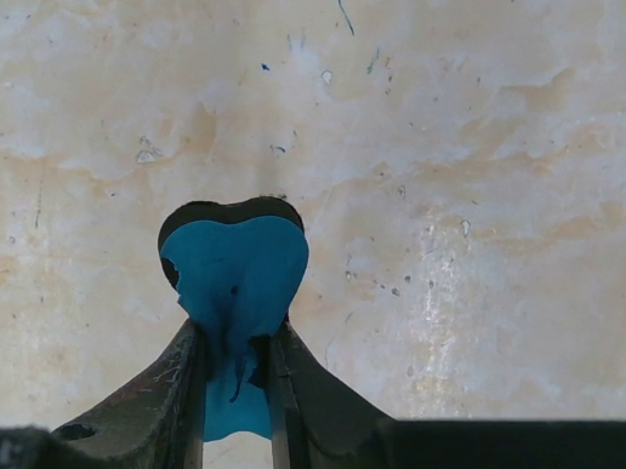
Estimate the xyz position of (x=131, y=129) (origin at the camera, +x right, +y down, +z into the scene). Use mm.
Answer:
(-79, -46, 223)

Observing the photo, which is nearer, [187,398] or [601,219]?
[187,398]

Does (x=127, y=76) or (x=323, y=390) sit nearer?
(x=323, y=390)

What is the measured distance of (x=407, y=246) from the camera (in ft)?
0.749

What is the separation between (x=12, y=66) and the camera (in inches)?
8.67

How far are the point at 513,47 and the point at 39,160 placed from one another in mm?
206

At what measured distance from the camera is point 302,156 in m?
0.225

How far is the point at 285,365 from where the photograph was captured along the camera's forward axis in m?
0.106

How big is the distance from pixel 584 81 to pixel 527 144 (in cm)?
3.2

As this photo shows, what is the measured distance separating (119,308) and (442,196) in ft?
0.491

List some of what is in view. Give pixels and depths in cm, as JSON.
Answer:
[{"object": "blue eraser", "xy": [234, 268], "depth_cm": 12.3}]

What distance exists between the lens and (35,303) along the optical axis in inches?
9.02

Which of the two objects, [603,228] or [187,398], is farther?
[603,228]

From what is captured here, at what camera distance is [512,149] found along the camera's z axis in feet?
0.738

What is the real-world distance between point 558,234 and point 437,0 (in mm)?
108

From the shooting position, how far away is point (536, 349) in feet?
0.760

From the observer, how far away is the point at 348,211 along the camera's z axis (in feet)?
0.744

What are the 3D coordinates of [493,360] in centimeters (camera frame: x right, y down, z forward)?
(7.7, 5.5, 23.2)
